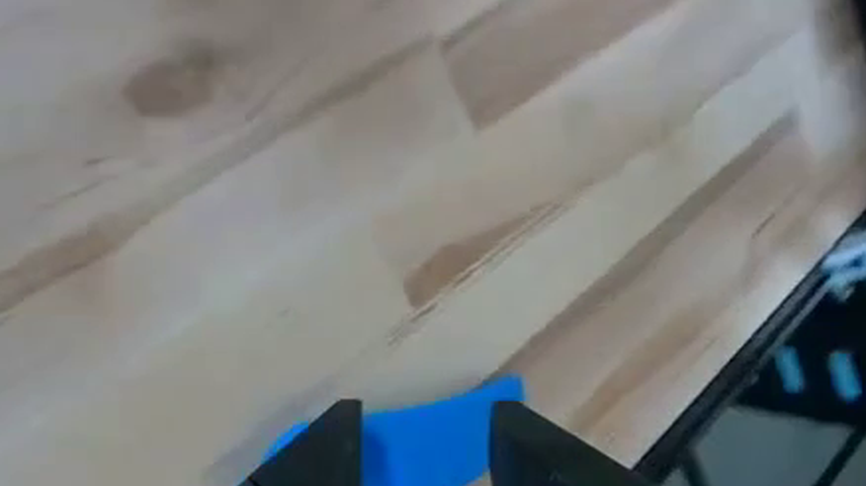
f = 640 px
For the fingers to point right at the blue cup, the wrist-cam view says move down.
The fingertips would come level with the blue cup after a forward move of 4 inches.
